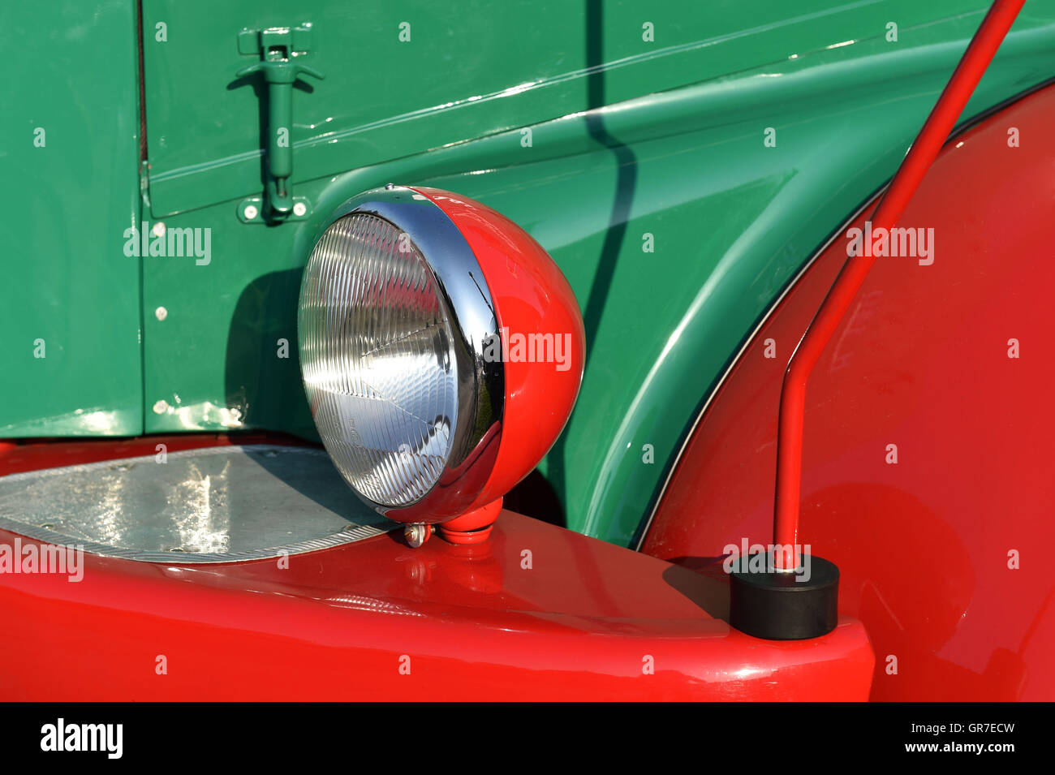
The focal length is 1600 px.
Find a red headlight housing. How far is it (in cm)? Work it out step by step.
Location: (437, 353)
Opposite edges: (408, 189), (465, 540)
Size in pixels = √((465 − 408)² + (540 − 189)²) = 356 px
Actual size ≈ 23.5 cm
Distance = focal length × actual size / size in pixels = 1600 × 23.5 / 356 = 105.6 cm
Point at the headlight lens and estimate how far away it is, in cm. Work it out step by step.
Location: (378, 359)
Opposite edges: (355, 212), (401, 505)
Size in pixels = √((401 − 355)² + (505 − 212)²) = 297 px
Actual size ≈ 19.8 cm
Distance = focal length × actual size / size in pixels = 1600 × 19.8 / 297 = 106.7 cm
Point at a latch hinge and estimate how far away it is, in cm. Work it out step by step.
Location: (278, 116)
Opposite edges: (273, 221), (278, 27)
Size in pixels = √((278 − 273)² + (221 − 27)²) = 194 px
Actual size ≈ 15.7 cm
Distance = focal length × actual size / size in pixels = 1600 × 15.7 / 194 = 129.5 cm
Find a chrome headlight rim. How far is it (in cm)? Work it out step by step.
Location: (468, 347)
Opposite edges: (411, 189), (468, 505)
Size in pixels = √((468 − 411)² + (505 − 189)²) = 321 px
Actual size ≈ 20.7 cm
Distance = focal length × actual size / size in pixels = 1600 × 20.7 / 321 = 103.2 cm
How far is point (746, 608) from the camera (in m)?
1.011
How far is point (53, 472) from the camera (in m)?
1.214
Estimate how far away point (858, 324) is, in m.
1.177
